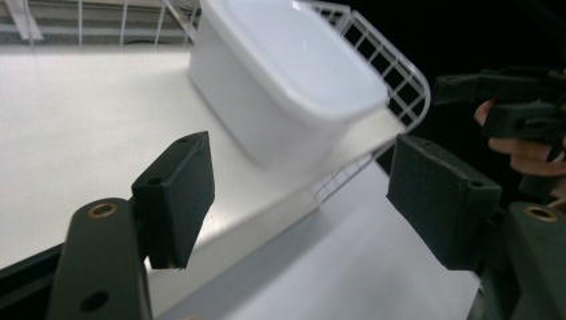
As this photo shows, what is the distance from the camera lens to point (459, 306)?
0.513 metres

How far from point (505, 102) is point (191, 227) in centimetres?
29.1

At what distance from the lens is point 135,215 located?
0.074 metres

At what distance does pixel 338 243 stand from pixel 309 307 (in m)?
0.120

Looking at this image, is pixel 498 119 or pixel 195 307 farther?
pixel 195 307

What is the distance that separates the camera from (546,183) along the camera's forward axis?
288 millimetres

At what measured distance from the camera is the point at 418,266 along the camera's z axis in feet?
1.721

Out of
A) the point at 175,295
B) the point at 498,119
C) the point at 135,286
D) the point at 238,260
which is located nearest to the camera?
the point at 135,286

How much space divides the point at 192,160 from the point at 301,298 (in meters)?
0.342

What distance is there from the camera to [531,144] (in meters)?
0.267

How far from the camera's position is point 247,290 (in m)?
0.351

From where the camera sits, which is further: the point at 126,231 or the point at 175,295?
the point at 175,295

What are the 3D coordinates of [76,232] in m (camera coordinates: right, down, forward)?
(-0.044, 0.016, 0.061)

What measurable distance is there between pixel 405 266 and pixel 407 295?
5.3 centimetres

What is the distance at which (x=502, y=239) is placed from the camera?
6.7 centimetres

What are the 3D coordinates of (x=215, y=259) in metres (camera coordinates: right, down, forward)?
(-0.079, 0.117, 0.340)

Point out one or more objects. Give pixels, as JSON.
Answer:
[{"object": "container", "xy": [287, 74]}]

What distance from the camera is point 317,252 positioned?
43.2cm
